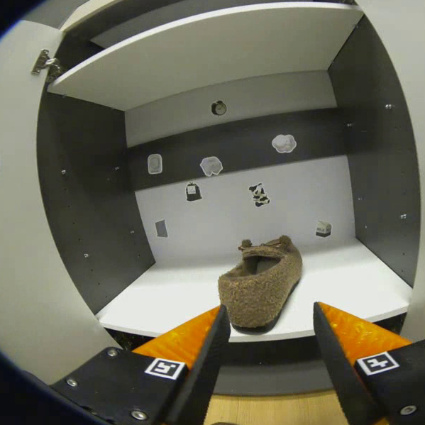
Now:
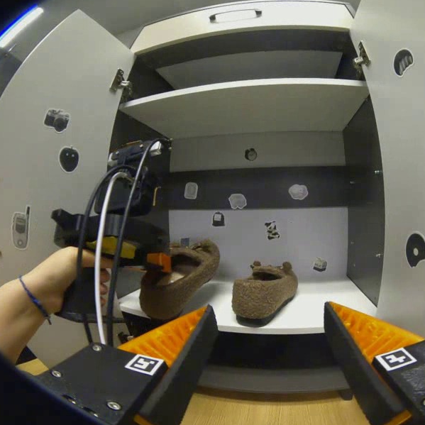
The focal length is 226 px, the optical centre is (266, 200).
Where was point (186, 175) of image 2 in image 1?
[147, 147]
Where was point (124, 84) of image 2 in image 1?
[50, 62]
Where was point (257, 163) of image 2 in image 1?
[227, 117]
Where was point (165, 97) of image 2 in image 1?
[98, 59]
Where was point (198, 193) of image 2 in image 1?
[163, 165]
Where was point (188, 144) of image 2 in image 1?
[143, 111]
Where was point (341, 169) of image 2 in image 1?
[334, 111]
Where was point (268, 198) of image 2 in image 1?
[248, 156]
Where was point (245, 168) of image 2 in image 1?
[214, 125]
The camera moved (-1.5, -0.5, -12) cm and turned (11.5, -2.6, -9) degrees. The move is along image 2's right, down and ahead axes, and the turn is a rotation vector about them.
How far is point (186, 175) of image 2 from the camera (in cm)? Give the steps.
In image 1: (147, 147)
Lens distortion: too large to triangulate
Depth ~ 63.0 cm
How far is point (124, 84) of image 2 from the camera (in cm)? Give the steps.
In image 1: (50, 62)
Lens distortion: too large to triangulate
Depth ~ 35.0 cm
